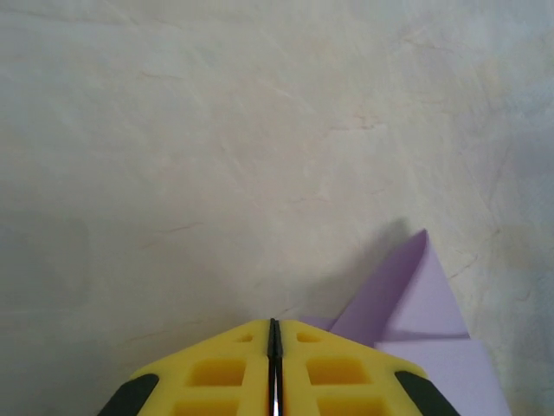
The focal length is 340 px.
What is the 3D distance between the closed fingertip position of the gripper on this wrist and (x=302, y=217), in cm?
4.1

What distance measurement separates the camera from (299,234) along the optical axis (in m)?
0.114

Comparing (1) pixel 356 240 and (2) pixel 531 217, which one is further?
(2) pixel 531 217

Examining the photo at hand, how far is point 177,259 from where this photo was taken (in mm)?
89

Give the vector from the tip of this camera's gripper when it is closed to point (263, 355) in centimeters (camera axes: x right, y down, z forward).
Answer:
(-0.3, -0.5, -2.3)

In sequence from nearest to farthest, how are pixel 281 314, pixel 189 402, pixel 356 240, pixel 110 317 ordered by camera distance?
pixel 189 402
pixel 110 317
pixel 281 314
pixel 356 240

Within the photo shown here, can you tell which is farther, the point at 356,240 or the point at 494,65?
the point at 494,65

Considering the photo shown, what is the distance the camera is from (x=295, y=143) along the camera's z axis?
0.118m

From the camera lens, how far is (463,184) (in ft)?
0.615

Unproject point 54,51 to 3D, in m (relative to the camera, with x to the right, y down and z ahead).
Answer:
(-0.050, -0.037, 0.078)

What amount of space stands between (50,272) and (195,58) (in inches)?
2.70

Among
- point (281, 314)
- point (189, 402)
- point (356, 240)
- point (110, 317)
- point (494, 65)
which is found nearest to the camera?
point (189, 402)

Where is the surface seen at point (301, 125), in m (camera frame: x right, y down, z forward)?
(0.011, -0.030, 0.121)

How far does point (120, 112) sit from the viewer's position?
0.279 feet

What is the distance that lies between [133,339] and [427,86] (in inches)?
7.00

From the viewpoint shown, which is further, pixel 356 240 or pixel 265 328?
pixel 356 240

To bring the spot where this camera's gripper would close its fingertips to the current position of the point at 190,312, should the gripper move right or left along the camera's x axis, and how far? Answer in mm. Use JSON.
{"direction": "left", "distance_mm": 22}

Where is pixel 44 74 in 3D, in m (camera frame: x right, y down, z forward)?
(-0.052, -0.030, 0.076)

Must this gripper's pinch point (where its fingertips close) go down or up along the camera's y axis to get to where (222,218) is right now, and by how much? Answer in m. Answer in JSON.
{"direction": "up", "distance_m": 0.032}

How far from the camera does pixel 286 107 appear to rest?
11.8cm

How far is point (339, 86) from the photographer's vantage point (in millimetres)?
136

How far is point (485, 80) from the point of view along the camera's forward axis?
22.4 centimetres

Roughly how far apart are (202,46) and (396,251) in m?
0.108

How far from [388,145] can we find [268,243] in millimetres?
79

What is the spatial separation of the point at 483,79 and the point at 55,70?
0.804 feet

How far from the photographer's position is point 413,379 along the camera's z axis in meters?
0.061

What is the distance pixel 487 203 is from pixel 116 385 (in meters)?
0.212
